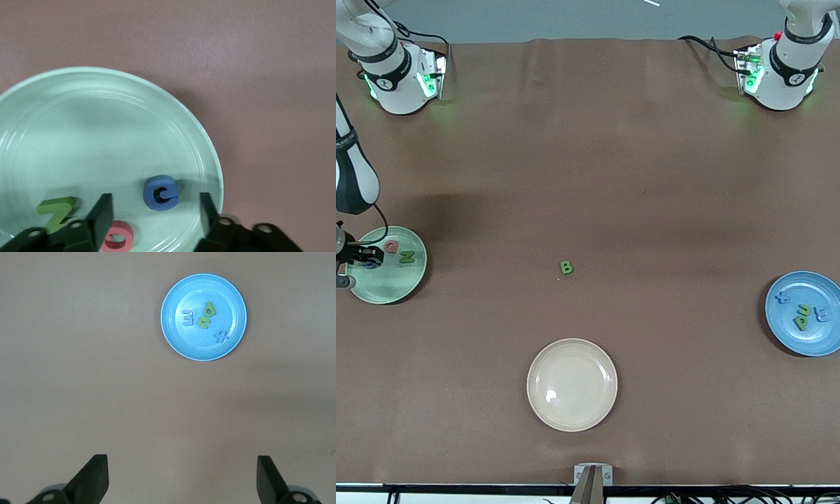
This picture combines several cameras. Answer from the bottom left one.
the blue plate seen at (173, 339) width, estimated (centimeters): 20.0
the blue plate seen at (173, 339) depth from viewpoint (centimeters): 60.6
